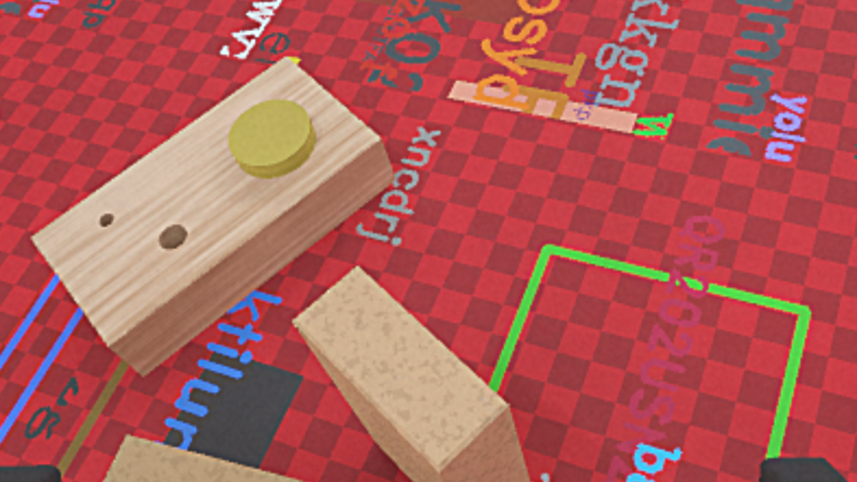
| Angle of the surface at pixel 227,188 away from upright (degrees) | 90° |
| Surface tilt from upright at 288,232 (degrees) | 0° |
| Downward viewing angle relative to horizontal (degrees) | 55° |
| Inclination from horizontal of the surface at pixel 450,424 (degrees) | 0° |
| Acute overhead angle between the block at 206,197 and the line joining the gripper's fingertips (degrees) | 41° |
